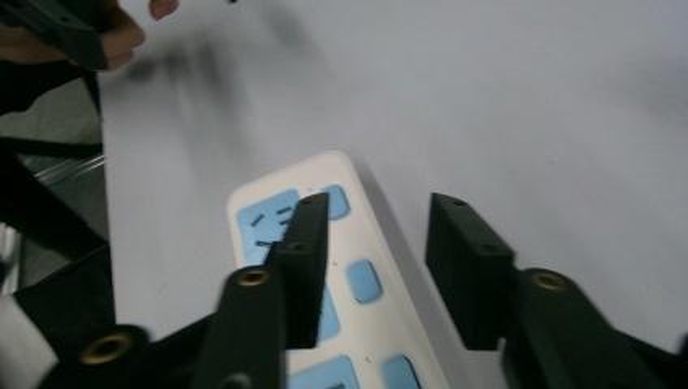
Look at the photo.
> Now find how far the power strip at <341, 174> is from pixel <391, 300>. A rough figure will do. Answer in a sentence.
Pixel <391, 300> and the power strip at <341, 174> sit about 3 in from each other.
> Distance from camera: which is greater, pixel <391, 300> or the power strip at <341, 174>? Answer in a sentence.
Looking at pixel <391, 300> and the power strip at <341, 174>, the one further back is the power strip at <341, 174>.
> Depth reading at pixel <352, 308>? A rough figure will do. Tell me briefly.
The camera's distance to pixel <352, 308> comes out to 6 in.
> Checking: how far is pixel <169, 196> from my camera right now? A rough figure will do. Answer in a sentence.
In this image, the depth of pixel <169, 196> is roughly 9 in.
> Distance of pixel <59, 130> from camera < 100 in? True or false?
true
